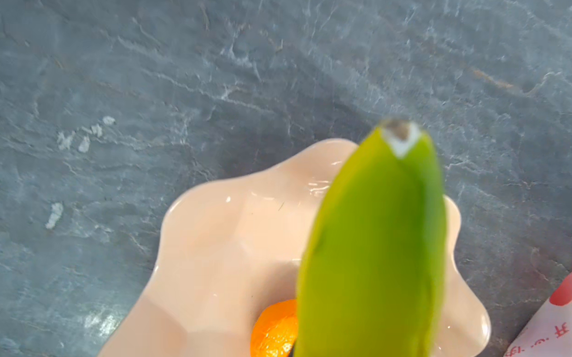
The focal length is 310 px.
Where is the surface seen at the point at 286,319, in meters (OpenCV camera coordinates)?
(0.002, 0.093, 0.221)

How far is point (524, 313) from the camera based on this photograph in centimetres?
29.6

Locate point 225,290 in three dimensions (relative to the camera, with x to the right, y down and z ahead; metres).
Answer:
(-0.042, 0.078, 0.241)

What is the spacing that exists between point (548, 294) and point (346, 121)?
29.6 centimetres

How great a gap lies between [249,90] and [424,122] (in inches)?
6.34

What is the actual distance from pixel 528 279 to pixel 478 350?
14.4 centimetres

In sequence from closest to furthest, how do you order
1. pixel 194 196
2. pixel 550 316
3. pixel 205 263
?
pixel 194 196 → pixel 205 263 → pixel 550 316

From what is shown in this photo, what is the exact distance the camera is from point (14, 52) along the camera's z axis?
0.237 metres

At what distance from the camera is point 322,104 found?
0.865 ft

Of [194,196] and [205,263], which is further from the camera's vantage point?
[205,263]

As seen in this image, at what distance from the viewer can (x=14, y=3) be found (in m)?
0.237

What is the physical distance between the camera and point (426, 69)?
276 mm

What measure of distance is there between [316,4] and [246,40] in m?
0.067

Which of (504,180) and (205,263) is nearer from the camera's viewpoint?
(205,263)

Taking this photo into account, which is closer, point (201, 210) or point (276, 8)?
point (201, 210)

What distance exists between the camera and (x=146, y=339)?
200 millimetres

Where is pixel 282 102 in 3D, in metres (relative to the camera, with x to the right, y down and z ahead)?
(-0.001, -0.058, 0.259)

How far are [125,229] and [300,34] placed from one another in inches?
7.60

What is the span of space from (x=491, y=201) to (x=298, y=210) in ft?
0.682

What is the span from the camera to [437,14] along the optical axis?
0.277 m

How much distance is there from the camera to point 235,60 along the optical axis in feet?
0.834

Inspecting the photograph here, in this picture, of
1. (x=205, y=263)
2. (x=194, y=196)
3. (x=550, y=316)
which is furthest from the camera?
(x=550, y=316)

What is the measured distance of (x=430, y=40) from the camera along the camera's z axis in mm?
276
